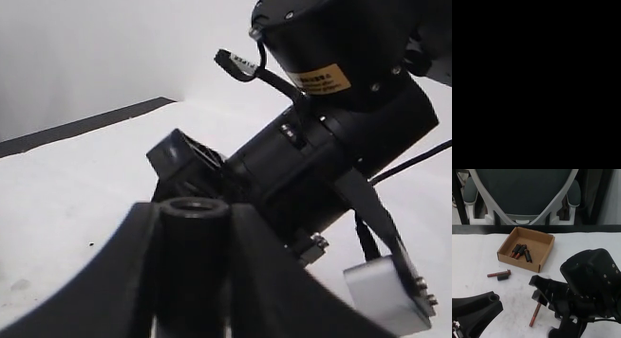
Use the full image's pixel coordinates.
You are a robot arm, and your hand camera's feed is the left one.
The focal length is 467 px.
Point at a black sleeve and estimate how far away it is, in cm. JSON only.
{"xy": [190, 286], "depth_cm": 10.5}
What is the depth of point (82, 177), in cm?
60.9
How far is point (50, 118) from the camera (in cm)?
122.3
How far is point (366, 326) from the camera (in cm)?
6.9
